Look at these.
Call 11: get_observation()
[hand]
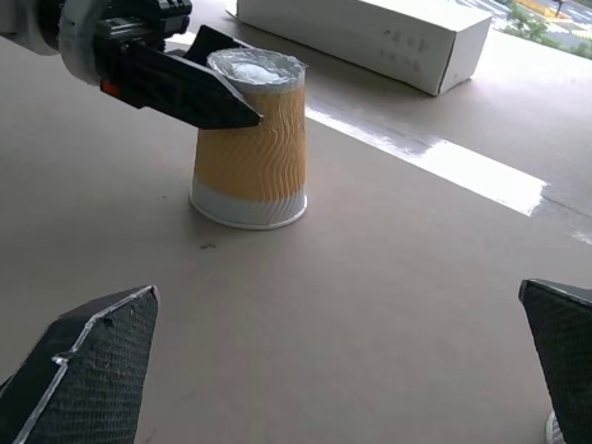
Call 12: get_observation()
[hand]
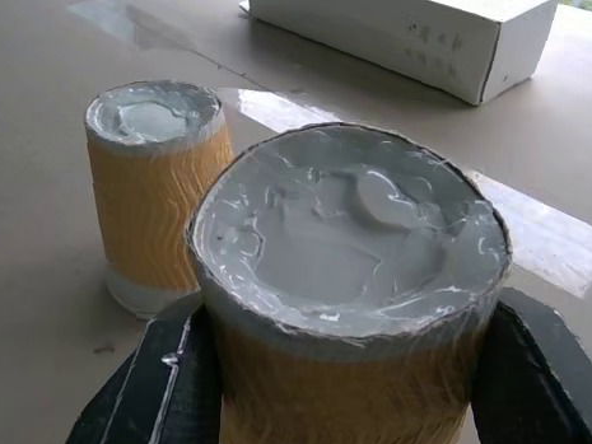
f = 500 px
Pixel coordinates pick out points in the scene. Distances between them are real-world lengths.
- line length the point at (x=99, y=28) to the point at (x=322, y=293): 50 cm
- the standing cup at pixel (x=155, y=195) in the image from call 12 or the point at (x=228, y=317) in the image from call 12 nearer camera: the point at (x=228, y=317) in the image from call 12
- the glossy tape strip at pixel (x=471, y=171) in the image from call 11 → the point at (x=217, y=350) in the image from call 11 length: 24 cm
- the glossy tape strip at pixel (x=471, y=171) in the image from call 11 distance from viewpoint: 37 cm
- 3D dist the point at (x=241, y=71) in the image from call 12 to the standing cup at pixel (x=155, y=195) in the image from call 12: 26 cm
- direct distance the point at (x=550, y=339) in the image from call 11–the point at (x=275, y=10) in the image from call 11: 53 cm
